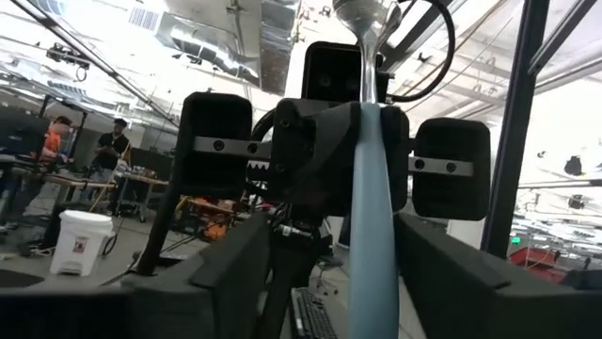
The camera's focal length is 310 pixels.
(1) How far away from the viewer does the light-blue handle located at [371, 217] sit?
Solution: The range from the camera to the light-blue handle located at [371, 217] is 0.09 m.
(2) How far does the spot at pixel [484, 67] sit from the light-blue handle located at [371, 217]?
Solution: A straight line from the light-blue handle located at [371, 217] to the spot at pixel [484, 67] would be 3.62 m long.
(3) Of the spot at pixel [314, 184] and the spot at pixel [484, 67], which has the smaller depth?
Solution: Between the spot at pixel [314, 184] and the spot at pixel [484, 67], the lens is nearest to the spot at pixel [314, 184].
(4) What's the distance from my viewpoint to the spot at pixel [58, 255]?
Solution: The distance from the camera to the spot at pixel [58, 255] comes out to 3.15 m.
